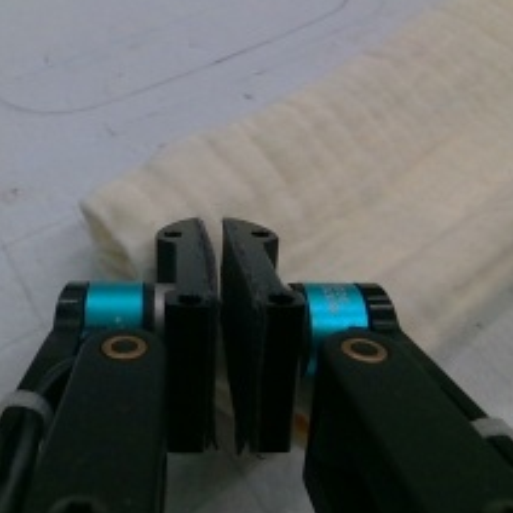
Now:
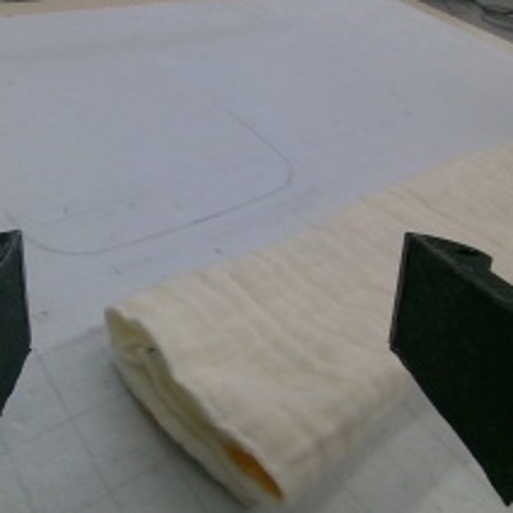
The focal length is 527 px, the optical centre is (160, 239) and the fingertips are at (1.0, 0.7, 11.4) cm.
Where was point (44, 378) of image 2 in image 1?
[11, 274]
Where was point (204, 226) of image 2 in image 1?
[228, 66]
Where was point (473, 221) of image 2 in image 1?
out of view
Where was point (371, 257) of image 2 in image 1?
[448, 104]
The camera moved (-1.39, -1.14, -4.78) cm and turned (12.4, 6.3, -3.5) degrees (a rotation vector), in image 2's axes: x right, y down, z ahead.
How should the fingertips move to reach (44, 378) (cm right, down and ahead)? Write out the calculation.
In image 1: (11, 274)
Lens distortion: small
With the camera's turn undone = (11, 274) rotated by (-12.4, -6.3, 3.5) degrees = (-67, 384)
Parallax in x = -67 - 44 = -111 px
Pixels from centre = -67 - 160 = -227 px
Depth = (focal length * move right - pixels from centre * move ahead) / parallax = (527 * (-1.39) - (-227) * (-4.78)) / (-111) = (-732.53 - 1085.06) / (-111) = -1817.59 / (-111) = 16.4 cm
Right of the camera = (x - centre x) * depth / focal length = (44 - 160) * 16.4 / 527 = -3.6 cm
Down from the camera = (y - centre y) * depth / focal length = (378 - 239) * 16.4 / 527 = 4.3 cm
From the fingertips = (right, down, depth) - fingertips = (-3.6, 4.3, 16.4) - (1.0, 0.7, 11.4) = (-4.6, 3.6, 5.0) cm
Between the fingers? no
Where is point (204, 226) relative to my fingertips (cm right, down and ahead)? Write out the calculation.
In image 1: (228, 66)
Lens distortion: small
With the camera's turn undone = (228, 66) rotated by (-12.4, -6.3, 3.5) degrees = (174, 189)
Parallax in y = 189 - 226 = -37 px
Pixels from centre = 189 - 239 = -50 px
Depth = (focal length * move down - pixels from centre * move ahead) / parallax = (527 * (-1.14) - (-50) * (-4.78)) / (-37) = (-600.78 - 239) / (-37) = -839.78 / (-37) = 22.7 cm
Right of the camera = (x - centre x) * depth / focal length = (204 - 160) * 22.7 / 527 = 1.9 cm
Down from the camera = (y - centre y) * depth / focal length = (226 - 239) * 22.7 / 527 = -0.6 cm
From the fingertips = (right, down, depth) - fingertips = (1.9, -0.6, 22.7) - (1.0, 0.7, 11.4) = (0.9, -1.3, 11.3) cm
Between the fingers? no
